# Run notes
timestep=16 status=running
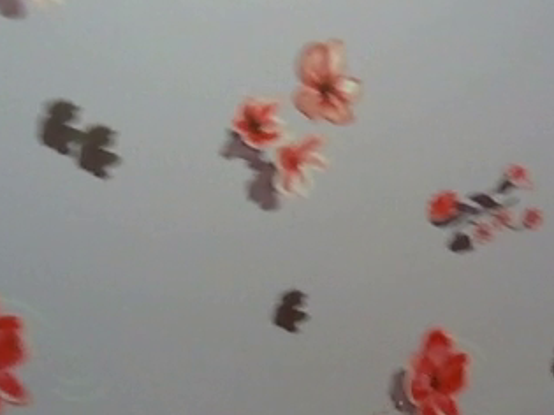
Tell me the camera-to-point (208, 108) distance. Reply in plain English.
Roughly 58.0 cm from the viewpoint.
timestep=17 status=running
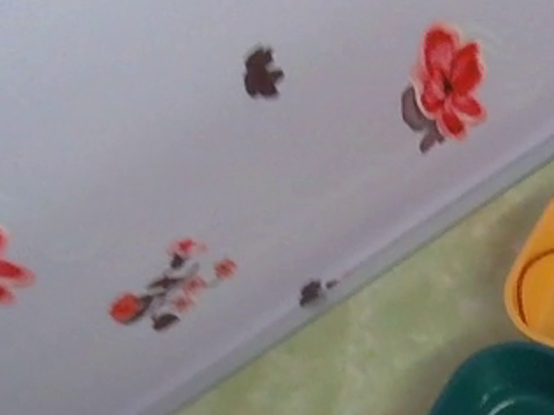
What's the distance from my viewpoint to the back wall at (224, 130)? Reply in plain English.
Roughly 56.1 cm.
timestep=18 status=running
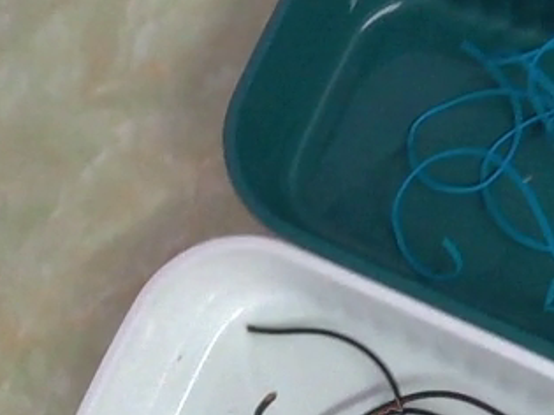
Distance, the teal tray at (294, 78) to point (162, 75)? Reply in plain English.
It comes to 9.4 cm.
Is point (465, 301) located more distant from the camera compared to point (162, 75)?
No.
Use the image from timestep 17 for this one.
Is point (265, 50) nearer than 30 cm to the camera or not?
No.
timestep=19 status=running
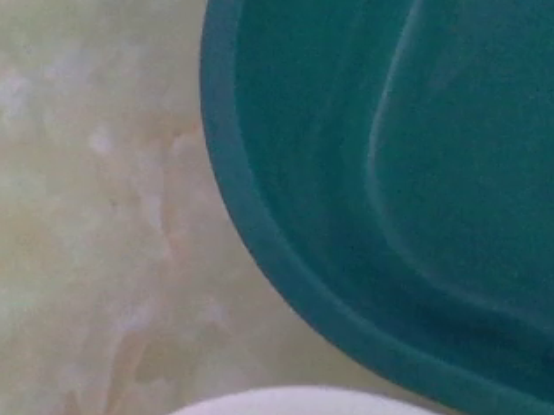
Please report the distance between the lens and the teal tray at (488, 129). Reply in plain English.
It's roughly 15.1 cm from the lens.
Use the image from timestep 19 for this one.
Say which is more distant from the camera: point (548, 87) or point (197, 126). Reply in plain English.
It's point (197, 126).
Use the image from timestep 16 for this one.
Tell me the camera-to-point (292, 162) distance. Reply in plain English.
60.4 cm, roughly.
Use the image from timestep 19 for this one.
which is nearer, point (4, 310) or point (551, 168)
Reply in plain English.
Point (551, 168).
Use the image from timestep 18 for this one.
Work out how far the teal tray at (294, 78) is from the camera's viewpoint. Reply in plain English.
The teal tray at (294, 78) sits about 32.5 cm away.
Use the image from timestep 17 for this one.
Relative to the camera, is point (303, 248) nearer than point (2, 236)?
No.
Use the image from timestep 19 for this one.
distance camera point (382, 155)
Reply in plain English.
The depth is 15.2 cm.
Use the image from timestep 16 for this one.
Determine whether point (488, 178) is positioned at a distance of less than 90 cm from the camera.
Yes.
